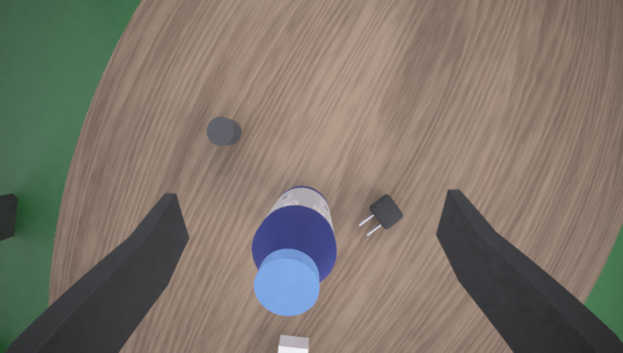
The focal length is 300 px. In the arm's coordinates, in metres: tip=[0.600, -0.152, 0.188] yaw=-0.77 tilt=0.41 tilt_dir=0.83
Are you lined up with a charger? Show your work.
Charger: at (383, 213)
Going straight down, the gripper lands at: (314, 171)
Error right in the image ≈ 0.063 m
Error up in the image ≈ -0.039 m
Image right, in the arm's axes = (cos(yaw), sin(yaw)) = (cos(-0.77), sin(-0.77)) = (0.718, -0.696)
Image up, in the arm's axes = (-sin(yaw), cos(yaw)) = (0.696, 0.718)
Move = error right × image right + error up × image up = 0.063 × (0.718, -0.696) + (-0.039) × (0.696, 0.718) = (0.018, -0.072) m
Goal = tip + move = (0.600, -0.152) + (0.018, -0.072) = (0.618, -0.224) m
Distance to move = √(0.018² + (-0.072)²) = 0.074 m
Lined up (within 0.02 m)? 0.074 ≥ 0.02, so no
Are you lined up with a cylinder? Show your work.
Cylinder: at (223, 132)
Going straight down, the gripper lands at: (314, 171)
Error right in the image ≈ -0.080 m
Error up in the image ≈ 0.038 m
Image right, in the arm's axes = (cos(yaw), sin(yaw)) = (cos(-0.77), sin(-0.77)) = (0.718, -0.696)
Image up, in the arm's axes = (-sin(yaw), cos(yaw)) = (0.696, 0.718)
Move = error right × image right + error up × image up = -0.080 × (0.718, -0.696) + 0.038 × (0.696, 0.718) = (-0.031, 0.083) m
Goal = tip + move = (0.600, -0.152) + (-0.031, 0.083) = (0.569, -0.069) m
Distance to move = √((-0.031)² + 0.083²) = 0.089 m
Lined up (within 0.02 m)? 0.089 ≥ 0.02, so no
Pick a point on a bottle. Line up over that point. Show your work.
Bottle: at (289, 267)
Going straight down, the gripper lands at: (314, 171)
Error right in the image ≈ -0.012 m
Error up in the image ≈ -0.030 m
Image right, in the arm's axes = (cos(yaw), sin(yaw)) = (cos(-0.77), sin(-0.77)) = (0.718, -0.696)
Image up, in the arm's axes = (-sin(yaw), cos(yaw)) = (0.696, 0.718)
Move = error right × image right + error up × image up = -0.012 × (0.718, -0.696) + (-0.030) × (0.696, 0.718) = (-0.029, -0.013) m
Goal = tip + move = (0.600, -0.152) + (-0.029, -0.013) = (0.571, -0.165) m
Distance to move = √((-0.029)² + (-0.013)²) = 0.032 m
Lined up already (within 0.02 m)? 0.032 ≥ 0.02, so no
